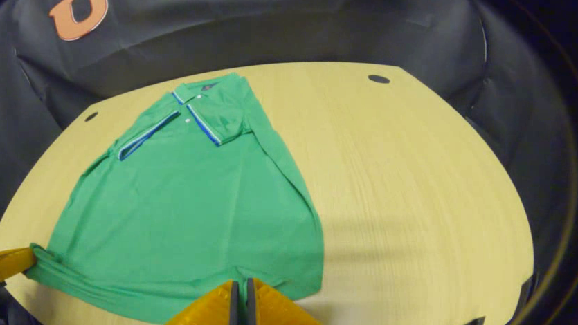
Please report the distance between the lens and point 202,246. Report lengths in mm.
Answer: 195
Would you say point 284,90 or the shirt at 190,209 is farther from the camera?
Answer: point 284,90
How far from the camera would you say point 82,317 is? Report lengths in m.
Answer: 0.101
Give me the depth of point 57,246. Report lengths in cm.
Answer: 16.2
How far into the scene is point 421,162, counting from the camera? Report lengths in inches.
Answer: 10.7
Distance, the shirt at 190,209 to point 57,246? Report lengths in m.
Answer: 0.238
